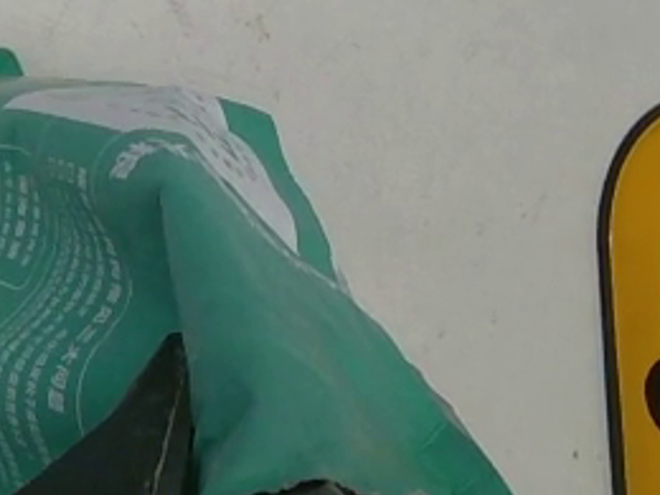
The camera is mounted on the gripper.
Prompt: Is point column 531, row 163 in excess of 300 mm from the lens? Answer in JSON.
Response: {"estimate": true}

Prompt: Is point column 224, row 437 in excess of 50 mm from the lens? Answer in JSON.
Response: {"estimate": true}

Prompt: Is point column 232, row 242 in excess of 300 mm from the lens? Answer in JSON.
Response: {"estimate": false}

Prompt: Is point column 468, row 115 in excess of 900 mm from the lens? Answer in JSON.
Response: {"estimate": false}

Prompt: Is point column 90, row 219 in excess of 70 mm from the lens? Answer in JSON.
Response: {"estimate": true}

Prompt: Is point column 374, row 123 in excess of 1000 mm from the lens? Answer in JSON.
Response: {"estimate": false}

